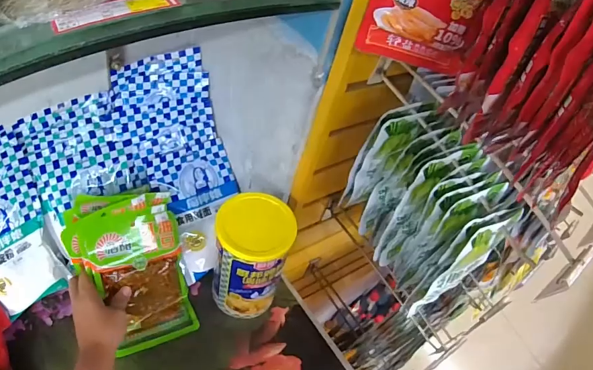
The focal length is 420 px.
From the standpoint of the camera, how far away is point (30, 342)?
20.27 inches

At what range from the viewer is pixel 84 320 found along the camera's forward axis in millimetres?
461

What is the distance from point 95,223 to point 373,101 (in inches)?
15.79

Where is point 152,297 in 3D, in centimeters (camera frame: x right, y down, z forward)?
(-21.9, 16.8, 58.5)

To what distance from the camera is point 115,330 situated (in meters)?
0.477

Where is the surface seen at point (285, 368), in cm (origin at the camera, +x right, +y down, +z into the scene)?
(-1.5, 27.6, 58.2)

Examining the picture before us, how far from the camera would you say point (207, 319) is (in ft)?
1.994

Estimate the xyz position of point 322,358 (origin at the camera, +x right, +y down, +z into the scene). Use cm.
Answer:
(4.2, 27.0, 60.8)

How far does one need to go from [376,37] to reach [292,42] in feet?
0.430

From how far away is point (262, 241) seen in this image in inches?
19.91

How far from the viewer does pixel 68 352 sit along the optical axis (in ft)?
1.745

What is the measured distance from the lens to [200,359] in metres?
0.556

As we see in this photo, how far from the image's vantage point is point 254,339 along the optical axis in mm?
602

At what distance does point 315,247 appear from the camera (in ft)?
2.604
